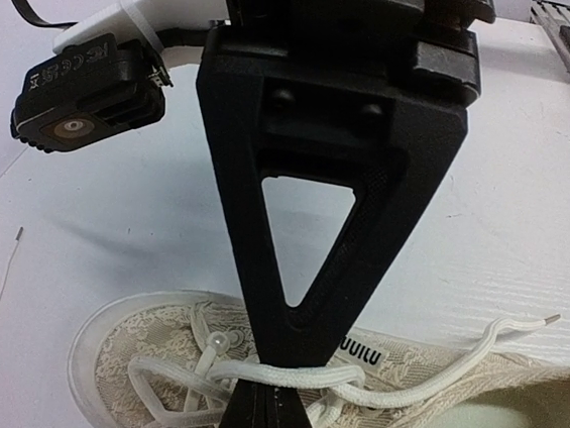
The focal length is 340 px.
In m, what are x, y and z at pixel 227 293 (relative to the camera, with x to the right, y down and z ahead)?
(-0.035, 0.048, 0.204)

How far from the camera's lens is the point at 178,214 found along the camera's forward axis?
25.6 centimetres

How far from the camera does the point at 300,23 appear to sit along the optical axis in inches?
2.53

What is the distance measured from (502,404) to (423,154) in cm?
10.3

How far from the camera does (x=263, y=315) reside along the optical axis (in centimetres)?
8.3

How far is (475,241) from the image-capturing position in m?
0.192

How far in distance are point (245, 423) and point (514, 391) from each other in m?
0.103

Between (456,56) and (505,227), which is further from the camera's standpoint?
(505,227)

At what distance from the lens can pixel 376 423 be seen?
0.088 metres

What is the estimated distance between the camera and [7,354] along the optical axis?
0.195 metres

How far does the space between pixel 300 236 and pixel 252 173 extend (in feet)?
0.486

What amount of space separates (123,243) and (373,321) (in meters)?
0.191

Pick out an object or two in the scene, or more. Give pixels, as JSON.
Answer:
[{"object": "white lace", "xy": [298, 375]}]

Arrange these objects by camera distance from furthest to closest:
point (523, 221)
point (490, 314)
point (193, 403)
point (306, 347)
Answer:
1. point (523, 221)
2. point (490, 314)
3. point (193, 403)
4. point (306, 347)

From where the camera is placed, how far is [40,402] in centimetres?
16.8

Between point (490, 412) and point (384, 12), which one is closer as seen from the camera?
point (384, 12)

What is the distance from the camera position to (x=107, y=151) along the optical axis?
0.343 meters

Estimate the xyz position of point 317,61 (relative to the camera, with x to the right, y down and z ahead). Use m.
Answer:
(0.007, -0.034, 0.071)
